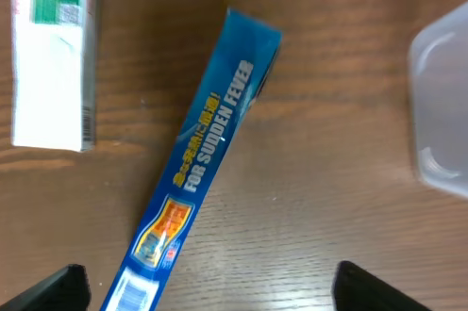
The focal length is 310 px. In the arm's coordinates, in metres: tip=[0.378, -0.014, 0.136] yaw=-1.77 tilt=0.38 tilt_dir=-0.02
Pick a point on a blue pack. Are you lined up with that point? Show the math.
Blue pack: at (245, 50)
Where the gripper would land: (215, 199)
Error right in the picture ≈ 0.015 m
Error up in the picture ≈ 0.081 m
Picture right, in the arm's axes = (cos(yaw), sin(yaw)) = (cos(-1.77), sin(-1.77)) = (-0.198, -0.980)
Picture up, in the arm's axes = (-sin(yaw), cos(yaw)) = (0.980, -0.198)
Move = error right × picture right + error up × picture up = 0.015 × (-0.198, -0.980) + 0.081 × (0.980, -0.198) = (0.076, -0.031) m
Target = tip + move = (0.378, -0.014) + (0.076, -0.031) = (0.454, -0.045) m
Distance to move = √(0.076² + (-0.031)²) = 0.082 m
Lined up (within 0.02 m)? 0.082 ≥ 0.02, so no
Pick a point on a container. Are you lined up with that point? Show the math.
Container: at (458, 46)
Where the gripper would land: (215, 199)
Error right in the picture ≈ 0.169 m
Error up in the picture ≈ 0.112 m
Picture right, in the arm's axes = (cos(yaw), sin(yaw)) = (cos(-1.77), sin(-1.77)) = (-0.198, -0.980)
Picture up, in the arm's axes = (-sin(yaw), cos(yaw)) = (0.980, -0.198)
Move = error right × picture right + error up × picture up = 0.169 × (-0.198, -0.980) + 0.112 × (0.980, -0.198) = (0.076, -0.188) m
Target = tip + move = (0.378, -0.014) + (0.076, -0.188) = (0.454, -0.202) m
Distance to move = √(0.076² + (-0.188)²) = 0.203 m
Lined up (within 0.02 m)? 0.203 ≥ 0.02, so no
